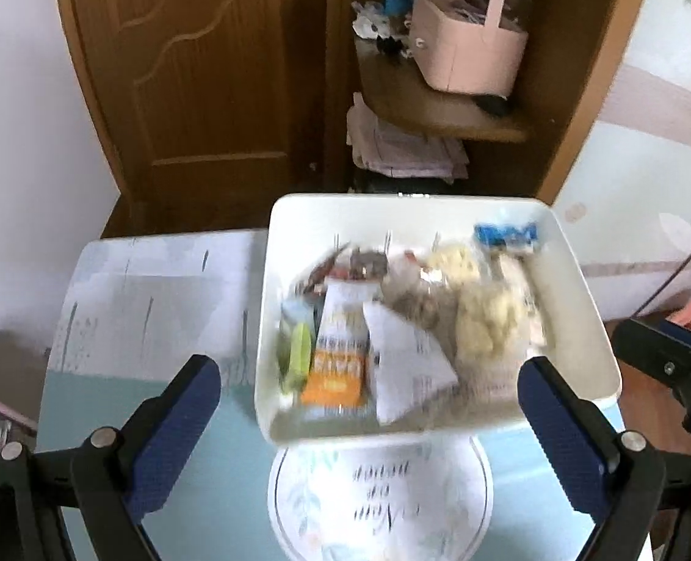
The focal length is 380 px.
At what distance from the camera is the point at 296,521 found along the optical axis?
277 millimetres

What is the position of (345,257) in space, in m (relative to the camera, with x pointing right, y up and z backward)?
(0.000, 0.025, -0.409)

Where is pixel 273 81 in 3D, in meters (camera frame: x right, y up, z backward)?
(-0.227, 0.599, -1.012)

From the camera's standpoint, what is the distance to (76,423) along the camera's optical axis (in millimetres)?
304

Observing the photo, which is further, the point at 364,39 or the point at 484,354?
the point at 364,39

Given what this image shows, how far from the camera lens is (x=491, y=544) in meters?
0.261

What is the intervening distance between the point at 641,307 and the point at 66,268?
2.023 meters

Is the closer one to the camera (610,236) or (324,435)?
(324,435)

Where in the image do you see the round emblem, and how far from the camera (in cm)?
(379, 508), 28.6 cm

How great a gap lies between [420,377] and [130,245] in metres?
0.398

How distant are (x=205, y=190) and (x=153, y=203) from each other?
247 mm

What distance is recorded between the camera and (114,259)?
0.424 m

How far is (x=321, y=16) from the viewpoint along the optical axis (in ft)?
2.775

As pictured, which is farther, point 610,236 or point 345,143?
point 345,143

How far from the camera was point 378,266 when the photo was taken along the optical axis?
38.9cm

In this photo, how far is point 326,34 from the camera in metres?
0.880

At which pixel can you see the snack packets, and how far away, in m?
(398,325), 0.288 m

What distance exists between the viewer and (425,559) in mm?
257

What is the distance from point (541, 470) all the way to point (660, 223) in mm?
770
